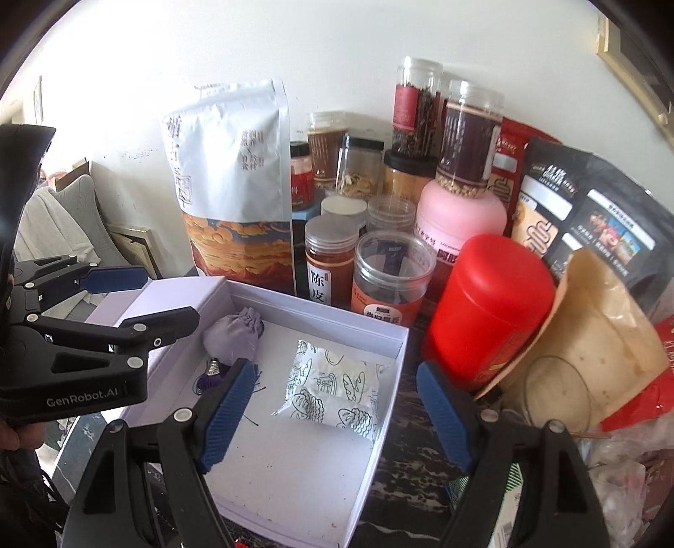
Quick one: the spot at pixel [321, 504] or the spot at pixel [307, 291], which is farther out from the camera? the spot at pixel [307, 291]
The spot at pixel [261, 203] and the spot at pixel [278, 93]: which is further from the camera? the spot at pixel [261, 203]
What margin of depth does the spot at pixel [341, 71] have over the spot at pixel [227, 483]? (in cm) approximately 9.7 centimetres
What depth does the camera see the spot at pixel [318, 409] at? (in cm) approximately 21.4 centimetres
